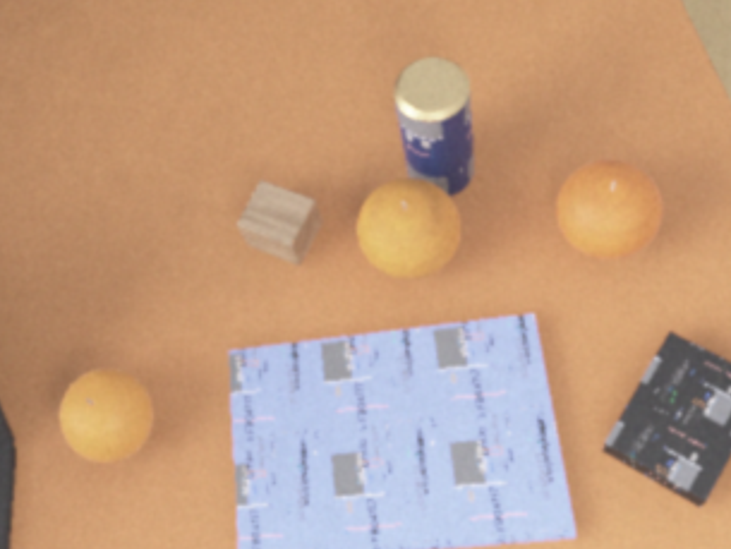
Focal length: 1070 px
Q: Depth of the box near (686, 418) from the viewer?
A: Approx. 763 mm
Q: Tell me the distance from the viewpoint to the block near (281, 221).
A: Approx. 832 mm
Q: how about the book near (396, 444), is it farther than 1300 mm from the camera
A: No
